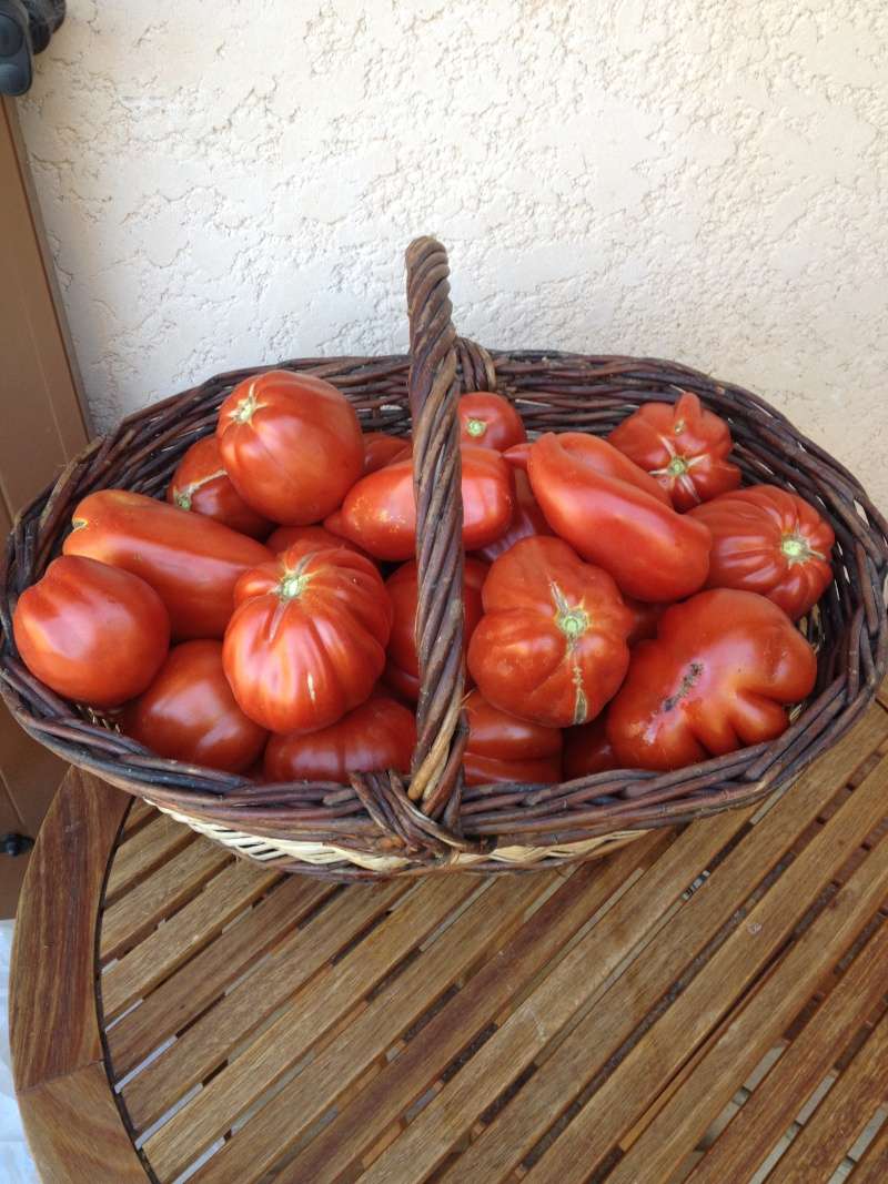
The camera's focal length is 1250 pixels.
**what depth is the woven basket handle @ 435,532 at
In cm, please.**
56.4 cm

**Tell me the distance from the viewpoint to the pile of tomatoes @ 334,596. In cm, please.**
64.8 cm

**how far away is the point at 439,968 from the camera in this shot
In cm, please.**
67.5 cm

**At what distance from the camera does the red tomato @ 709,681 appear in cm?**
65.5 cm

